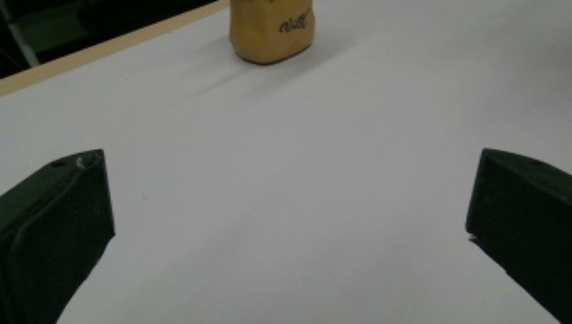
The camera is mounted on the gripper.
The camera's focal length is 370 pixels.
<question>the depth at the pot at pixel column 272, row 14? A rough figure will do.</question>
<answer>32 centimeters</answer>
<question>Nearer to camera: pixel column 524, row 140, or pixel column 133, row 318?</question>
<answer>Pixel column 133, row 318</answer>
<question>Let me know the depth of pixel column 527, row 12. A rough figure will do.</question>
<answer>40 centimeters</answer>
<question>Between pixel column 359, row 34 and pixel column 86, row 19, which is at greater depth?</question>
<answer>Pixel column 86, row 19</answer>
